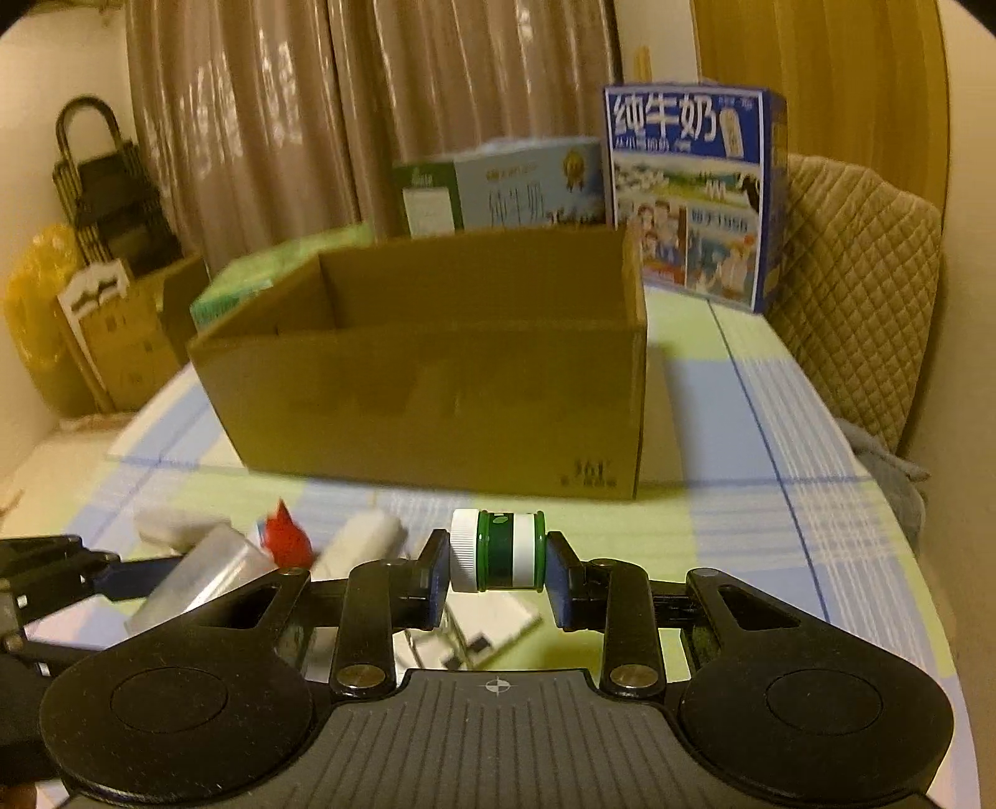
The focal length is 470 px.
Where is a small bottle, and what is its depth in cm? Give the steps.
Pixel: (496, 551)
Endpoints: (498, 513), (498, 589)
Span in pixels = 589 - 513 = 76 px
True span ≈ 2.3 cm
Depth = focal length * true span / span in pixels = 470 * 2.3 / 76 = 14.2 cm
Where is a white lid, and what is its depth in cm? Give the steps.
Pixel: (465, 518)
Endpoints: (462, 592), (464, 508)
Span in pixels = sqrt((464 - 462)^2 + (592 - 508)^2) = 84 px
True span ≈ 2.5 cm
Depth = focal length * true span / span in pixels = 470 * 2.5 / 84 = 14.0 cm
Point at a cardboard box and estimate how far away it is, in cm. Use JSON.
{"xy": [482, 361], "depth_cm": 25.1}
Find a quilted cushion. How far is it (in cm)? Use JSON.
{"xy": [852, 310], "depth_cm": 54.9}
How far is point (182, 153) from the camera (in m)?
1.292
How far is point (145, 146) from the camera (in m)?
1.281
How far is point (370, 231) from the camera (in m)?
0.660
